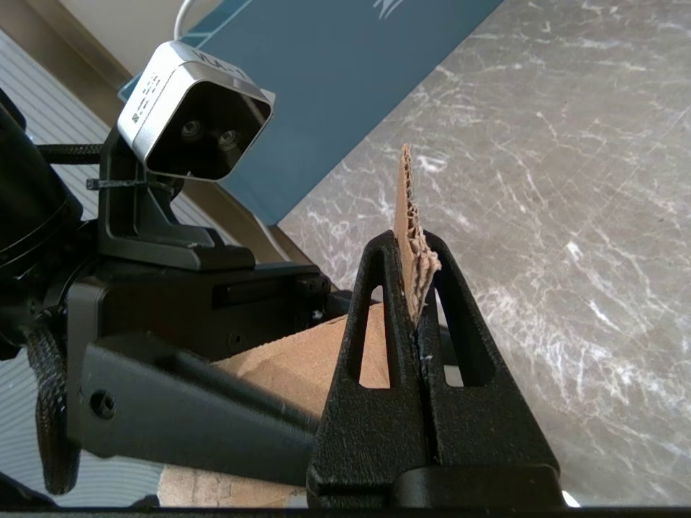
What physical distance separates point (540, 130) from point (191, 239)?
11.91 inches

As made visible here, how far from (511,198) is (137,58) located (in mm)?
428

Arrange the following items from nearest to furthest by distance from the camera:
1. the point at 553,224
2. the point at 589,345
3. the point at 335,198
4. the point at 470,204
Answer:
the point at 589,345
the point at 553,224
the point at 470,204
the point at 335,198

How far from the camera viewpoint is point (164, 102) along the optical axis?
6.36 inches

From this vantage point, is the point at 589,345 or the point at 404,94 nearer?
the point at 589,345

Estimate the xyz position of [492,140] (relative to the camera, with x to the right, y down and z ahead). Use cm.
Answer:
(12.5, -10.1, 39.0)

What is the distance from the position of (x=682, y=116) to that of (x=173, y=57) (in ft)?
1.038

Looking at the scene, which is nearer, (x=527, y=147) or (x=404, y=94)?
(x=527, y=147)

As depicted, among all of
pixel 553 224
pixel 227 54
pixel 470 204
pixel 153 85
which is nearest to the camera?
pixel 153 85

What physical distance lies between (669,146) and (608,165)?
37mm

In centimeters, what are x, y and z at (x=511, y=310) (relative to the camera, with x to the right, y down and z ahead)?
(10.3, 3.2, 28.3)

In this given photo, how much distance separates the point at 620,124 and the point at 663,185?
71 millimetres

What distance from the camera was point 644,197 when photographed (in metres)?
0.278

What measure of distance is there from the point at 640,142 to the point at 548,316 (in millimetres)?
144

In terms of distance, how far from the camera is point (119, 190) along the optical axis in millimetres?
174

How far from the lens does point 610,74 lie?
1.181ft

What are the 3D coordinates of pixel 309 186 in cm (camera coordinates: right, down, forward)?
(-3.8, -7.8, 50.6)

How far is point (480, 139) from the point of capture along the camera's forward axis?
0.400m

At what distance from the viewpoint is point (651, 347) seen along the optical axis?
0.226m

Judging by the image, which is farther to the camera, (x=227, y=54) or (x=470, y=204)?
(x=227, y=54)

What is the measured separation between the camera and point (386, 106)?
51.3 cm

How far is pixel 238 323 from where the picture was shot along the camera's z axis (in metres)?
0.174

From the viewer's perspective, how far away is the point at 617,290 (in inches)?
9.95
